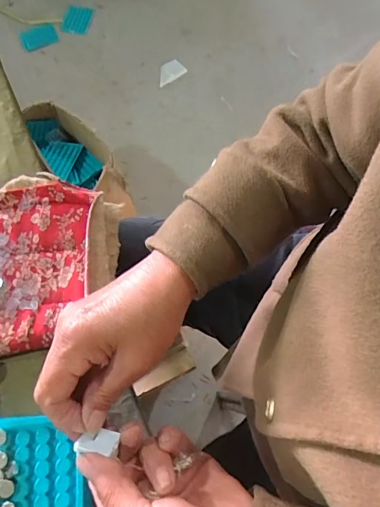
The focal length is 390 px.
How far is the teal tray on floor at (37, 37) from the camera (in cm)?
142.9
